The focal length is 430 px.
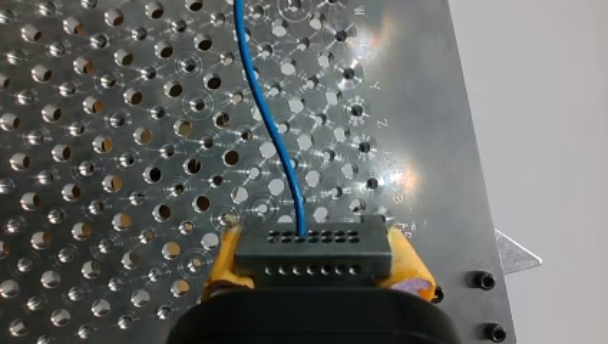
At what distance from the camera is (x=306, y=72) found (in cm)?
22.7

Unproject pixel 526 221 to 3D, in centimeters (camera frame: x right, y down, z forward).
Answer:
(13.2, 2.2, 25.8)

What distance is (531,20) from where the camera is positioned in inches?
9.89

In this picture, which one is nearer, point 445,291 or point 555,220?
point 445,291

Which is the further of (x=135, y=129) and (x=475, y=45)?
(x=475, y=45)

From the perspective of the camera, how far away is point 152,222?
0.220 metres

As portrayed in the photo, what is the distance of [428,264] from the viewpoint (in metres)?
0.236

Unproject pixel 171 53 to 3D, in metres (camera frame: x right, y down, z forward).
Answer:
(-0.069, -0.066, 0.221)

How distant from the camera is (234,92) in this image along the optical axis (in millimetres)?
223

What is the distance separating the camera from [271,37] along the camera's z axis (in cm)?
22.4

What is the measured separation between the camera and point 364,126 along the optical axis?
231 mm

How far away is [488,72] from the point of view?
250mm

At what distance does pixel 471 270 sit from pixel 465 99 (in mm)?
94

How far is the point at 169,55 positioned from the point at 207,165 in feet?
0.194

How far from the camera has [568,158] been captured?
259mm

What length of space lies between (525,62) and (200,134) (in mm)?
190

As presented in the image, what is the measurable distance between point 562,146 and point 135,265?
0.823 ft

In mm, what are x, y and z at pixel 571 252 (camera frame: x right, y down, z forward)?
(160, 42, 262)

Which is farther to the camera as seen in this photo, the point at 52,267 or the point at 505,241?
the point at 505,241

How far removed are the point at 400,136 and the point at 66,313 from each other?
194 mm

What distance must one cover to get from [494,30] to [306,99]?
118mm
